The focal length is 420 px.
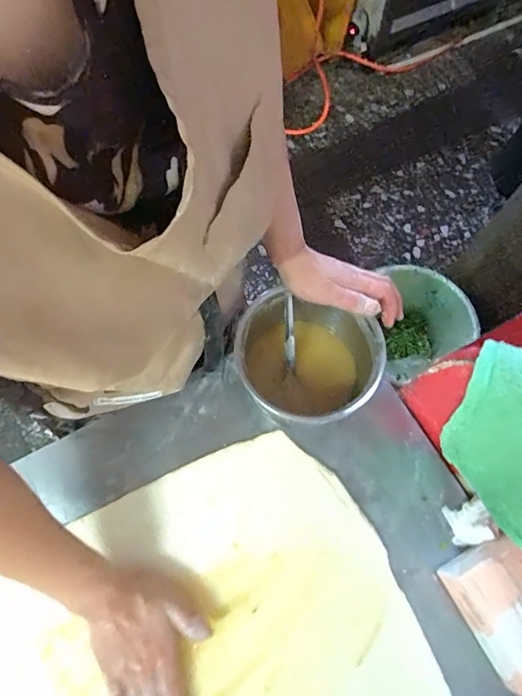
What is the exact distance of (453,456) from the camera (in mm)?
476

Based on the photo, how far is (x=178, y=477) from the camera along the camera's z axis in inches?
19.42

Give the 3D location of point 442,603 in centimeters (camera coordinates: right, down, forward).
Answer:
(19.6, 27.6, 45.8)

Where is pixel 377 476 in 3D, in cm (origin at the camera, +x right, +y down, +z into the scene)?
(13.9, 15.3, 50.7)

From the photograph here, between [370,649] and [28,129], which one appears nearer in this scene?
[28,129]

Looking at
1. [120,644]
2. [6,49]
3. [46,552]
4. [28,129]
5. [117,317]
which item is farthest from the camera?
[120,644]

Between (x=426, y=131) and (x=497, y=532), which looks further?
(x=426, y=131)

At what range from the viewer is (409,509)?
0.496 m

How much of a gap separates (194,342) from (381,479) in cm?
27.4

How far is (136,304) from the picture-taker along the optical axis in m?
0.289

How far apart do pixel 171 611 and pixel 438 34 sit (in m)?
2.164

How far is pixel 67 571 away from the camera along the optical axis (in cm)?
36.4

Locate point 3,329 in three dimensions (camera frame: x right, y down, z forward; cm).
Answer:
(-12.5, -0.9, 20.6)

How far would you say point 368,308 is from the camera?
435mm

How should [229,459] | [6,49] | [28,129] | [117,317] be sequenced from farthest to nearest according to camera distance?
[229,459] → [117,317] → [28,129] → [6,49]

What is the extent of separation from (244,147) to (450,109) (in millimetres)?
1884

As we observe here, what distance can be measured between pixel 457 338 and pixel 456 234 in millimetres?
568

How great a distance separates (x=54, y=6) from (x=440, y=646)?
58.3 centimetres

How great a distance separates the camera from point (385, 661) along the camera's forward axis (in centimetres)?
42.8

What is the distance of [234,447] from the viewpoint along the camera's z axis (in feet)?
1.673

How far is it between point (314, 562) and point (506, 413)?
258 millimetres

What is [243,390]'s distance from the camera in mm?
542

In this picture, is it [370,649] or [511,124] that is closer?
[370,649]
